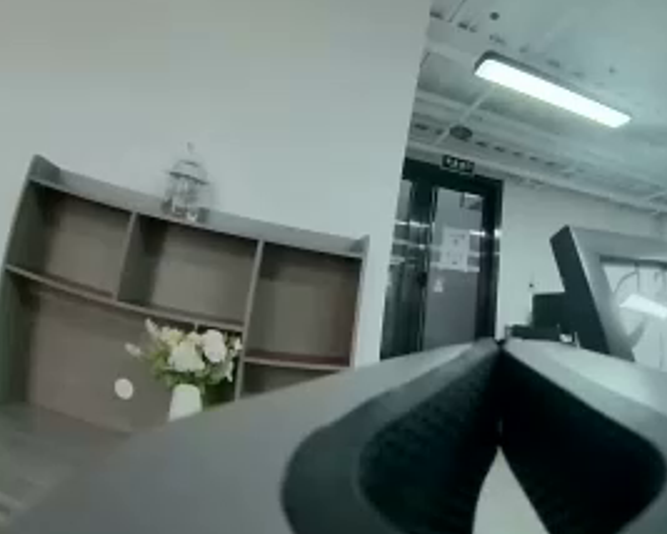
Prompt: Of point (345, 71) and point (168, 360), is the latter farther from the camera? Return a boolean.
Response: False

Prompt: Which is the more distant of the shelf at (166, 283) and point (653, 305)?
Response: The shelf at (166, 283) is farther.

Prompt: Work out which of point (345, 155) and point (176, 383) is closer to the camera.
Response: The closer one is point (176, 383).

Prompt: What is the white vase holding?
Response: Flowers with green leaves

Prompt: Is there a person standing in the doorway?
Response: No, nobody is there

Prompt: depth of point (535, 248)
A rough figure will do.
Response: I'd estimate 403 cm.

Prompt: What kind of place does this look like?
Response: An indoor room, like an office

